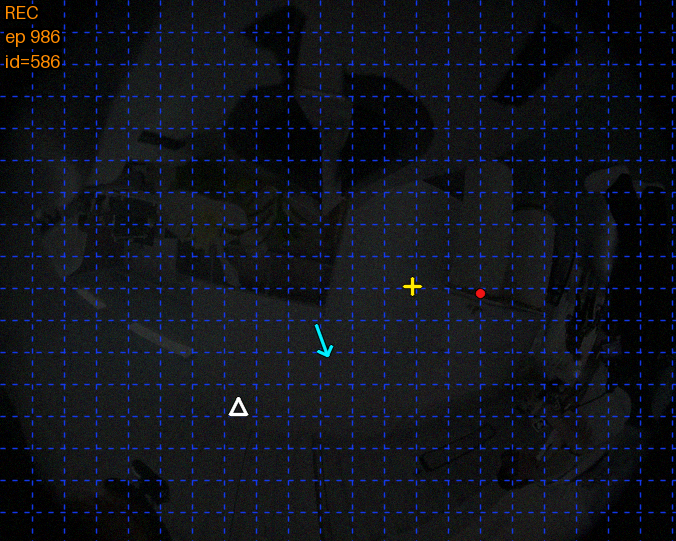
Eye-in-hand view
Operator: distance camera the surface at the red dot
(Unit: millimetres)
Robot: 584 mm
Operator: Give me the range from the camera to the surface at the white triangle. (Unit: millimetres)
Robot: 1002 mm
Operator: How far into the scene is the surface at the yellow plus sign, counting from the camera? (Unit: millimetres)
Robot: 1012 mm
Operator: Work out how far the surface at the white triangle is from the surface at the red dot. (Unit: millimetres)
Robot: 1894 mm
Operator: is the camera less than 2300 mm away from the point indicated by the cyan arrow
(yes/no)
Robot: yes
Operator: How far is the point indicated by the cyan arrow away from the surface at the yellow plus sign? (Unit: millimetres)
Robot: 738 mm
